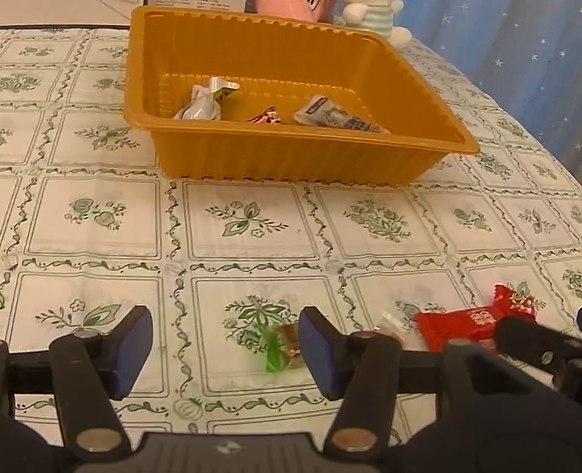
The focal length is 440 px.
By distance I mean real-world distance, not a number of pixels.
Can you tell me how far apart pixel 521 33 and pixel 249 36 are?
74.9cm

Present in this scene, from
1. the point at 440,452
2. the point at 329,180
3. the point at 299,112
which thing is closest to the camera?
the point at 440,452

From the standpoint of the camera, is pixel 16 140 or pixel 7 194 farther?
pixel 16 140

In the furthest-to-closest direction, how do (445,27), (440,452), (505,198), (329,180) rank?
(445,27)
(505,198)
(329,180)
(440,452)

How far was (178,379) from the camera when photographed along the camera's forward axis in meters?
0.20

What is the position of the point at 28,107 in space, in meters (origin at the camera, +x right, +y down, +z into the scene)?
(-0.225, -0.111, 0.316)

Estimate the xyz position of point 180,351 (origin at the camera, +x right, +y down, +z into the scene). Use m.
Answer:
(-0.055, 0.059, 0.212)

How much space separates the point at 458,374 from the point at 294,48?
16.18 inches

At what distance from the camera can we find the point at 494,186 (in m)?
0.42

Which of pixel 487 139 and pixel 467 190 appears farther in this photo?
pixel 487 139

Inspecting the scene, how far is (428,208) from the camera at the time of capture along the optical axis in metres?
0.36

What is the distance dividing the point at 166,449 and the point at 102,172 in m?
0.27

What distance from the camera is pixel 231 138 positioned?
272 mm

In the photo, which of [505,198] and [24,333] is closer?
[24,333]

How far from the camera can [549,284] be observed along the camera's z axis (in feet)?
1.08

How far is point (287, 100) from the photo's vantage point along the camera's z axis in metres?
0.42

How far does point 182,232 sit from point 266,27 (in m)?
0.25

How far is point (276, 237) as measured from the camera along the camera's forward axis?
29.0 centimetres

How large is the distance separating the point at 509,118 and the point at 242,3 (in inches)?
16.29

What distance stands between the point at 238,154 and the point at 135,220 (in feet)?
0.27

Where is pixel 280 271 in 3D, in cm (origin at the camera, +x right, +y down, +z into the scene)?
(-0.7, 2.2, 26.9)

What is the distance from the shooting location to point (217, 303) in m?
0.24

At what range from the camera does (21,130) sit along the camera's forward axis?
0.30m
